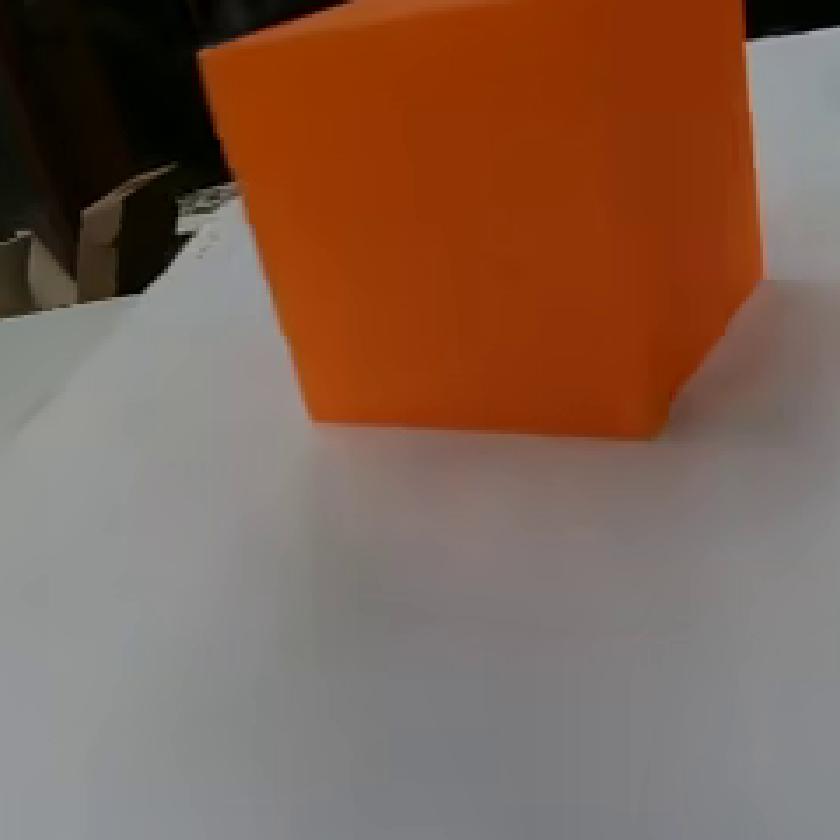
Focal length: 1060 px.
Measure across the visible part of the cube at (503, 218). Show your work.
Real span ≈ 6.9 cm
Opposite edges: (250, 218), (757, 218)
Apparent span = 757 − 250 = 507 px
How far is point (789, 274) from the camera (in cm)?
15.7
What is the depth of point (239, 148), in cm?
12.2
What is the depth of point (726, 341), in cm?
14.3
